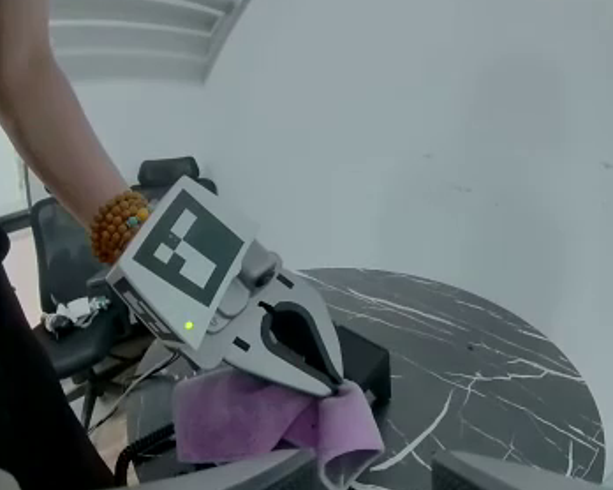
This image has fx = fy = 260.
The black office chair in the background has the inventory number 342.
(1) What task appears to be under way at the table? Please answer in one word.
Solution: Cleaning
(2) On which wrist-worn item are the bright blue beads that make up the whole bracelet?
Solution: The bracelet on the person's wrist is made up mainly of orange-brown beads, not bright blue ones.
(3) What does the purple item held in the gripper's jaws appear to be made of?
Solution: It appears to be made of soft fabric.
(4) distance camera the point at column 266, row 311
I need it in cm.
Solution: approximately 21.6 cm
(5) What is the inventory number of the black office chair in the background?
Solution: Inventory number 342
